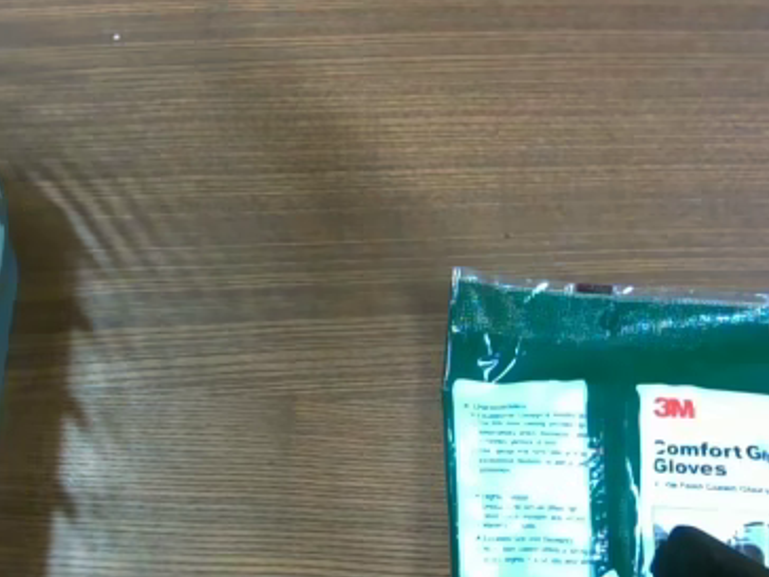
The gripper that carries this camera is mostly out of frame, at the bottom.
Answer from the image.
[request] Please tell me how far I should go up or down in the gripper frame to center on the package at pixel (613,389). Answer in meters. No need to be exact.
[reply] 0.07m down.
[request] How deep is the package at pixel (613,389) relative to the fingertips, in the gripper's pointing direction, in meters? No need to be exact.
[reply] Approximately 0.16m.
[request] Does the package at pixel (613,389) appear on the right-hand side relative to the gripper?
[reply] Yes.
